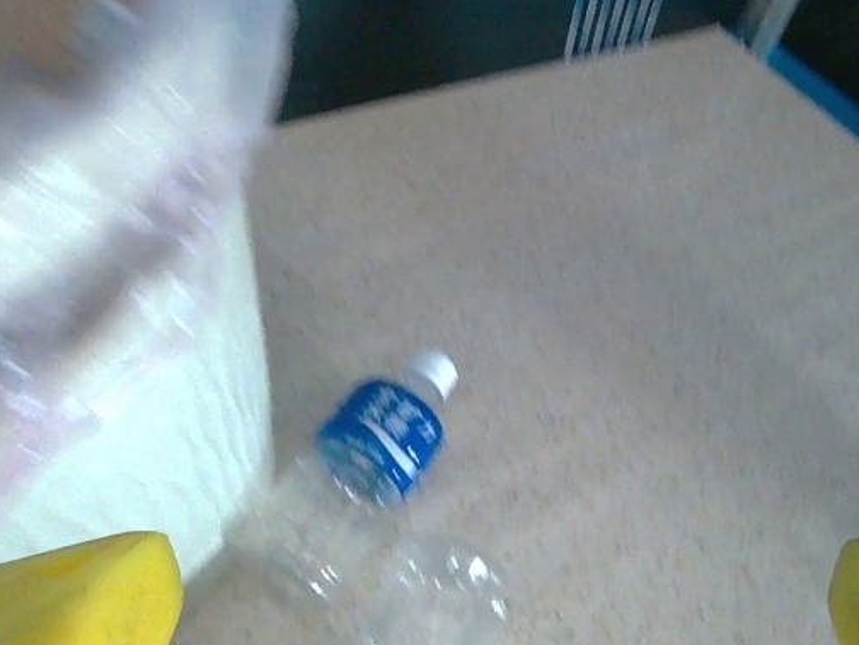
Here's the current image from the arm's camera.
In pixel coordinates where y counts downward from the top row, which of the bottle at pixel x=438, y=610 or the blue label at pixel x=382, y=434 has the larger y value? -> the bottle
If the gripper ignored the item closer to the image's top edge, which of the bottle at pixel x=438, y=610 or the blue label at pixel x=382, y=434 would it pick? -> the bottle
